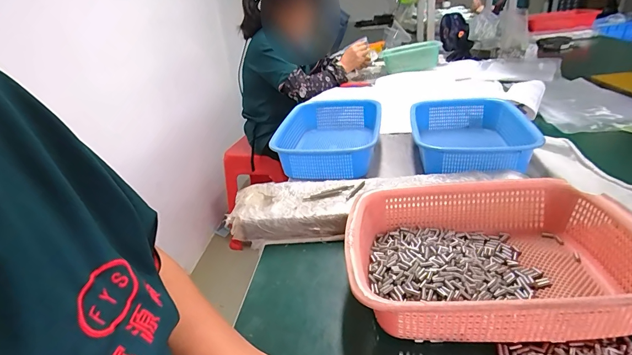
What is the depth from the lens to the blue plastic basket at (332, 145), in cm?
76.6
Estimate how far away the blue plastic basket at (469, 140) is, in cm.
70.4
